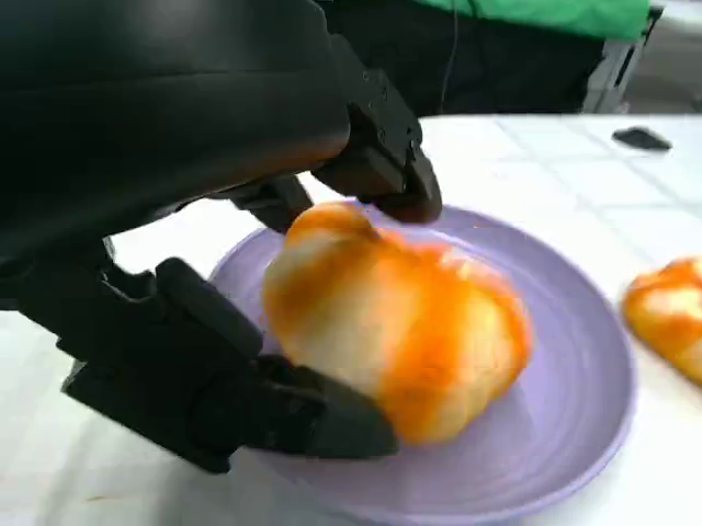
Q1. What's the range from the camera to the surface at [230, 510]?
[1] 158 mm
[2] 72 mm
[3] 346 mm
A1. 1

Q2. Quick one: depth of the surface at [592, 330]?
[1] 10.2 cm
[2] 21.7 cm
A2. 2

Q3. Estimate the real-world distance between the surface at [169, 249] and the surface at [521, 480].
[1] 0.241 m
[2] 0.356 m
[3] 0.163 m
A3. 1

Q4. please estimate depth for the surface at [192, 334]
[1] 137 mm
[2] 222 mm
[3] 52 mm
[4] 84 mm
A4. 4

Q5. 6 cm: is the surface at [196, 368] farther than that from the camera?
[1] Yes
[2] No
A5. 1

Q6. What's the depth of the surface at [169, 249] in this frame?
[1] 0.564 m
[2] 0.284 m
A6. 2

